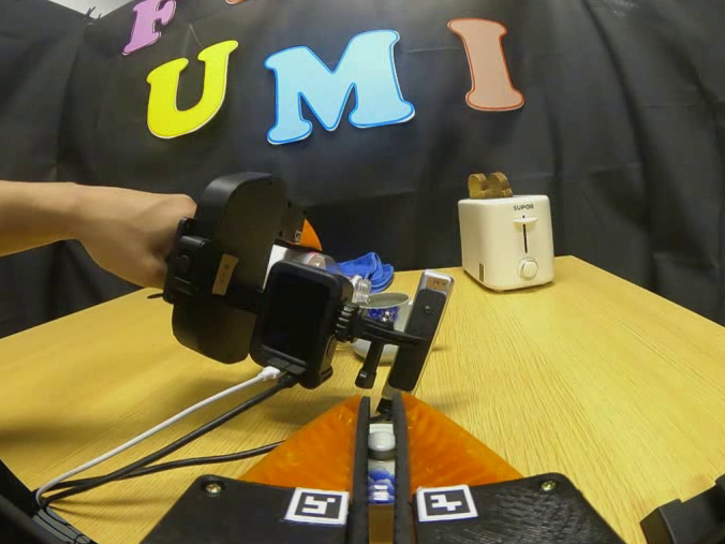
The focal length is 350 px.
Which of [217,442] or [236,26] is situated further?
[236,26]

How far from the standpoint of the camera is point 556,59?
23.83 inches

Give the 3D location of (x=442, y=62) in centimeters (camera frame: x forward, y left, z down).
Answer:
(65.3, -18.3, -55.5)

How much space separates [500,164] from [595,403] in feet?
2.11

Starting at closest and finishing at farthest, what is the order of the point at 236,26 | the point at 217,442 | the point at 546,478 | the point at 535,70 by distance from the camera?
the point at 546,478, the point at 217,442, the point at 535,70, the point at 236,26

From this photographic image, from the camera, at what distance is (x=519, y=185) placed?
2.278 feet

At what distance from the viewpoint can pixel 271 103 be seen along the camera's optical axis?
714 mm

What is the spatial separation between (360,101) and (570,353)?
0.70 m

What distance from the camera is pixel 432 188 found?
71.5cm

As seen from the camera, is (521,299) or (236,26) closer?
(521,299)

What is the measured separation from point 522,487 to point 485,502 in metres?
0.01

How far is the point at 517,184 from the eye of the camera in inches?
27.34

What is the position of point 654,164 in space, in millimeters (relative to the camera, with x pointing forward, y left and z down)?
(506, -630, -250)

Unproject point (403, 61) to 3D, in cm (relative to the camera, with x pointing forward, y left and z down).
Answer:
(66.2, -9.2, -55.7)

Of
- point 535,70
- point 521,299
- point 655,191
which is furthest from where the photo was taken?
point 535,70

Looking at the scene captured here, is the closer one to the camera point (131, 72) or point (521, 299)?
point (521, 299)

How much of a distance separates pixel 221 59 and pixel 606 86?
1.00m

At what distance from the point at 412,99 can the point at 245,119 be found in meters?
0.41

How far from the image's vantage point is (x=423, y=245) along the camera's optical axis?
0.74 meters

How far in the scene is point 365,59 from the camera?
67.1 centimetres

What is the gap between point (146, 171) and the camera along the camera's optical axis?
0.77m

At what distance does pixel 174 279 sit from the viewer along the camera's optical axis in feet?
0.52

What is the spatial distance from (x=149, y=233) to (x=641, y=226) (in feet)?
2.77
